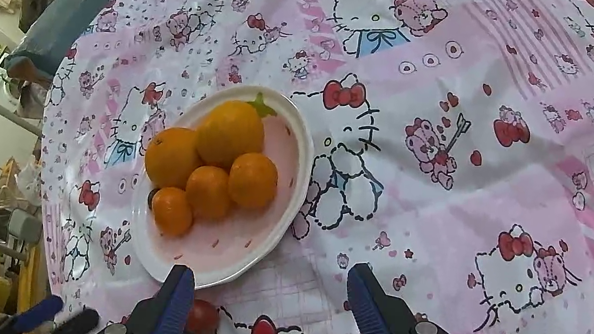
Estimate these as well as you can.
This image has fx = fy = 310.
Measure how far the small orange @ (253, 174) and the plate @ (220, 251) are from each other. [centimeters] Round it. 7 centimeters
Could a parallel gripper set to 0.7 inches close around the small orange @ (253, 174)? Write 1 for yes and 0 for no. 0
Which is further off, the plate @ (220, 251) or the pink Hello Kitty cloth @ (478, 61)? The plate
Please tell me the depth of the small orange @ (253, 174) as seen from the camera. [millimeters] 226 millimeters
